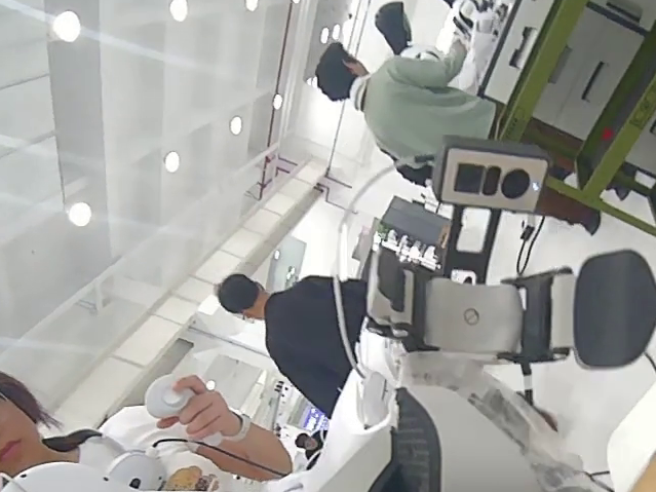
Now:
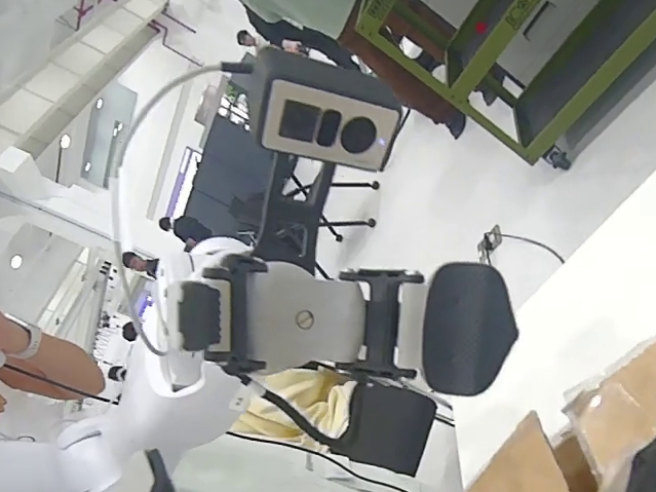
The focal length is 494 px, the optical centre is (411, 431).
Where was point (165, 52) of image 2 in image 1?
[328, 207]
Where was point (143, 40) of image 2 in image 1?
[310, 200]
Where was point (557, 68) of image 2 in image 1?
out of view
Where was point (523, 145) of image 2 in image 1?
out of view
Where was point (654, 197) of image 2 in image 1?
out of view
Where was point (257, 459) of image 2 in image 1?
out of view
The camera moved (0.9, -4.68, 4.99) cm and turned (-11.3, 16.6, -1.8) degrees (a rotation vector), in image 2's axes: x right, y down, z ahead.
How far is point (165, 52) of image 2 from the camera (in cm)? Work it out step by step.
In image 1: (328, 207)
Lens distortion: too large to triangulate
Depth by eye ~ 460.0 cm
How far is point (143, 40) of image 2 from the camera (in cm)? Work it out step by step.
In image 1: (310, 200)
Lens distortion: too large to triangulate
Depth by eye ~ 453.7 cm
